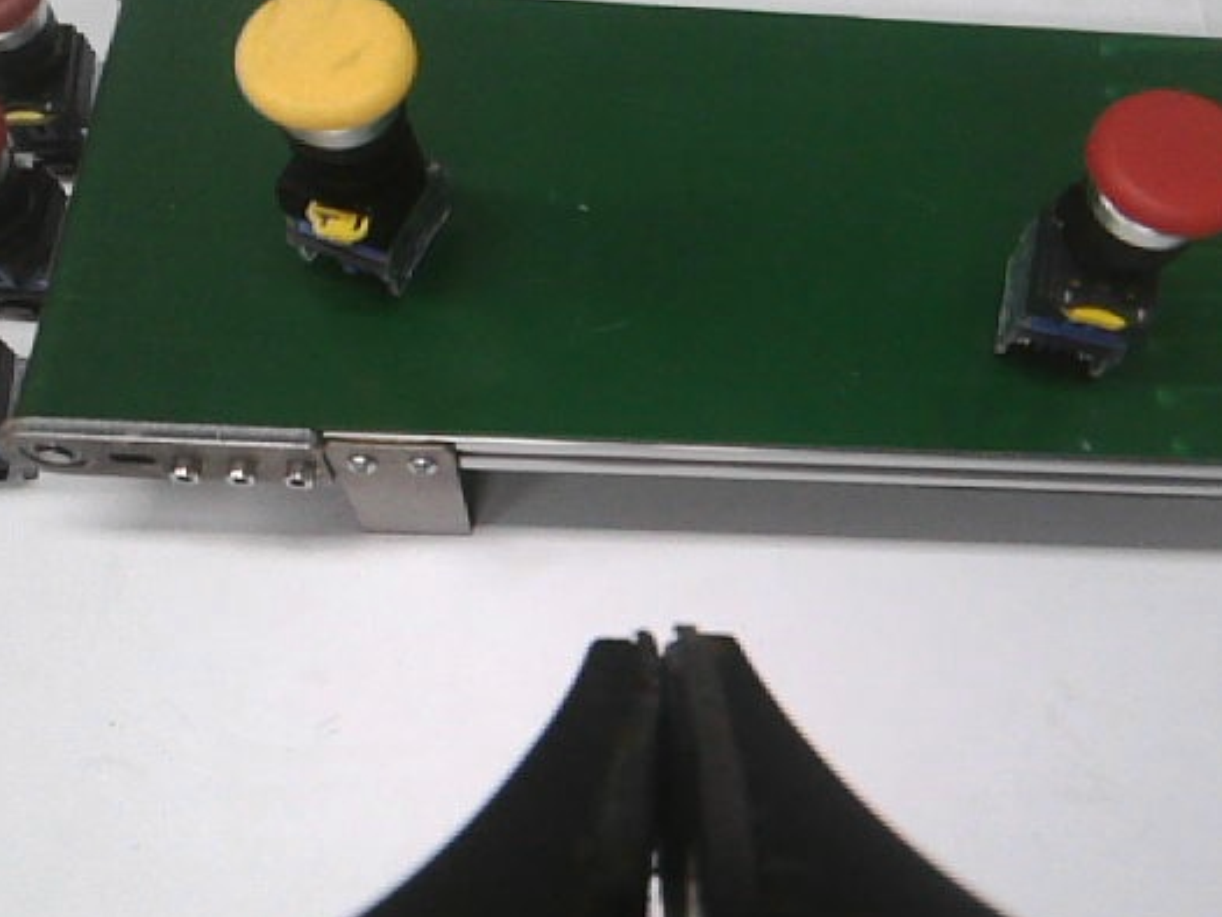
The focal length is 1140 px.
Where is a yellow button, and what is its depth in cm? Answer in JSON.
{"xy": [324, 54], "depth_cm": 25.4}
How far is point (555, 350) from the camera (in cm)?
30.4
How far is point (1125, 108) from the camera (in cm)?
26.6
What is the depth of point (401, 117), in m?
0.27
